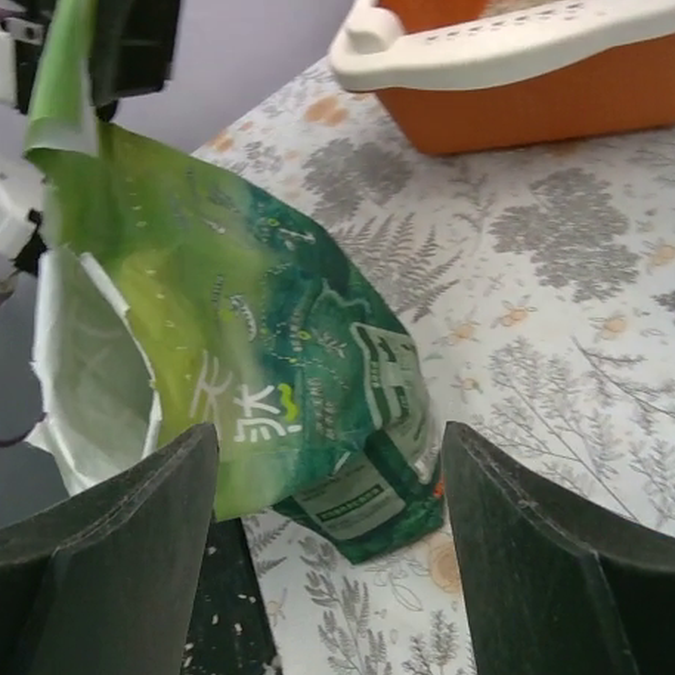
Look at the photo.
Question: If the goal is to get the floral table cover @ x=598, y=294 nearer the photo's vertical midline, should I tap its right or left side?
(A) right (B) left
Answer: A

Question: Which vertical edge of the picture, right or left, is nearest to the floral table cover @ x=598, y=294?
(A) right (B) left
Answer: A

